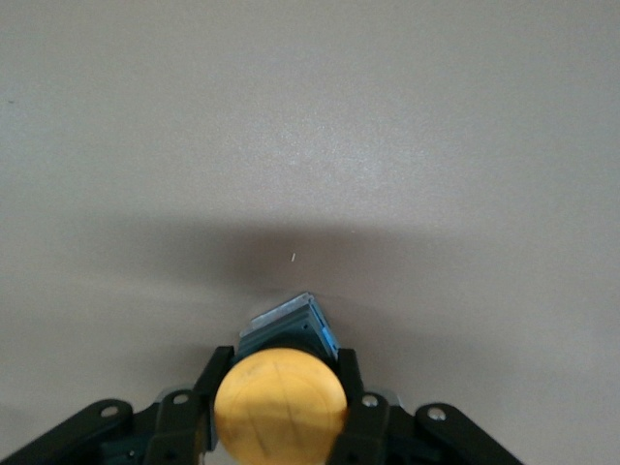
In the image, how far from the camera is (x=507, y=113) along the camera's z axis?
177 mm

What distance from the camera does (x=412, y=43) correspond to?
0.175 m

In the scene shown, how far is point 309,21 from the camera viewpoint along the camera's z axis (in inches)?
6.85

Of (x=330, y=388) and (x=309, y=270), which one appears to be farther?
(x=309, y=270)

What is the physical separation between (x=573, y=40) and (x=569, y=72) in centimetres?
1.5

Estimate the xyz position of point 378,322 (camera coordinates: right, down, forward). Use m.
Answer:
(0.032, 0.043, 0.183)

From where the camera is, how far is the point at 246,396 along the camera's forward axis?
4.29 inches

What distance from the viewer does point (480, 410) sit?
0.610 feet

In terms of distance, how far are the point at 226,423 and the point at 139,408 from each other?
0.339ft

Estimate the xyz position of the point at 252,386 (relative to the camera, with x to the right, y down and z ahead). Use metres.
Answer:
(-0.018, 0.044, 0.109)

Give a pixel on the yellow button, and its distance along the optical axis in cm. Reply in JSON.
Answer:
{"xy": [280, 407], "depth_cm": 10.8}

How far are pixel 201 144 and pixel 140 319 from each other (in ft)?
0.296

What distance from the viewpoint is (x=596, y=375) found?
185 millimetres

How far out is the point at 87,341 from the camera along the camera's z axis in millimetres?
184

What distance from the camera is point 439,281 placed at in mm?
182

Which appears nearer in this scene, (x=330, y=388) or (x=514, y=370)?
(x=330, y=388)

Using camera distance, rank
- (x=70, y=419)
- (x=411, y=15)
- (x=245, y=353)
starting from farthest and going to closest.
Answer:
(x=411, y=15) > (x=245, y=353) > (x=70, y=419)

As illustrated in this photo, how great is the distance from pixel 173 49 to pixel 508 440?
0.252m
